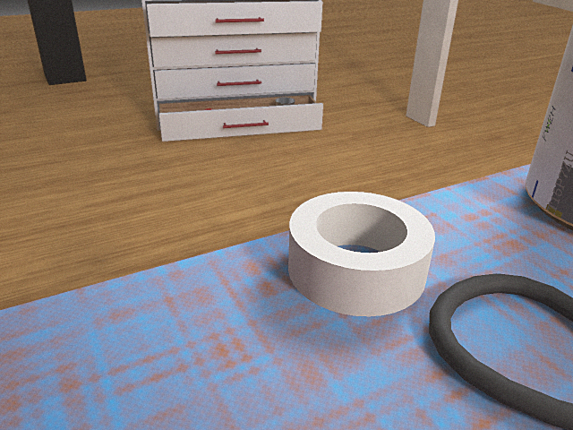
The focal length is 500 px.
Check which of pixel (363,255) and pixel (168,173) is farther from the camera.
pixel (168,173)
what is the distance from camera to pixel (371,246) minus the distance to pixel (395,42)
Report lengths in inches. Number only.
-120.3
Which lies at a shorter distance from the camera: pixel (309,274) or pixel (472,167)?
pixel (309,274)
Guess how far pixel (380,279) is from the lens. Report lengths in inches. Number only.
6.2
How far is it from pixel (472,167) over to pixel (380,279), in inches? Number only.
65.0
